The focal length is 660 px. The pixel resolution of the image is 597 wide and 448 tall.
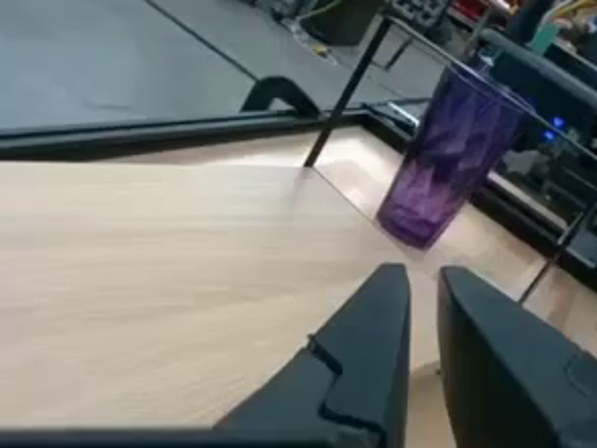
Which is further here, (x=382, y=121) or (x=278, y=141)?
(x=382, y=121)

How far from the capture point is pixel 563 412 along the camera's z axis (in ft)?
0.20

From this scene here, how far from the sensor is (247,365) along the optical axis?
0.873 feet

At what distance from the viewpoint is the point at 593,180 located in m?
0.70

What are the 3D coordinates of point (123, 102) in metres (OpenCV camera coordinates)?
(-0.614, -0.433, 2.384)

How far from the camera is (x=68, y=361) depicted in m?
0.24

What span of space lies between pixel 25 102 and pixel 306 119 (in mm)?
1800

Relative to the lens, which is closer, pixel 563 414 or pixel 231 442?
pixel 231 442

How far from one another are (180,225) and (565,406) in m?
0.28

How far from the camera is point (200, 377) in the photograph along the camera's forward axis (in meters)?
0.25

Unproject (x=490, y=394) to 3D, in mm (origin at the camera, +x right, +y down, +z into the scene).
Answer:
(22, 19, 74)

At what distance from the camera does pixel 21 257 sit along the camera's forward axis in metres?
0.27

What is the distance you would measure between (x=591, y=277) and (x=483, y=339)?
0.63 metres

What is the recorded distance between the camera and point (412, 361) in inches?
14.40

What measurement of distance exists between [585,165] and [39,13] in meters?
2.57

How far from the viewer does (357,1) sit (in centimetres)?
391.1

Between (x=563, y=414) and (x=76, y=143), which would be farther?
(x=76, y=143)

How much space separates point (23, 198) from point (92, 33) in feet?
8.81

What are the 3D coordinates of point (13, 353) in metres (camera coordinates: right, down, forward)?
(-0.094, 0.043, 0.232)

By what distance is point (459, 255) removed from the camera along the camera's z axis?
0.51 m

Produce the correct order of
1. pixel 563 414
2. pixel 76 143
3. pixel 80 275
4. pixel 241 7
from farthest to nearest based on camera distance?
1. pixel 241 7
2. pixel 76 143
3. pixel 80 275
4. pixel 563 414

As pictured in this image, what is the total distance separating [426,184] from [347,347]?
357mm

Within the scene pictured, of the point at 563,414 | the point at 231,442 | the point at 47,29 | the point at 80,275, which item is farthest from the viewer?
the point at 47,29
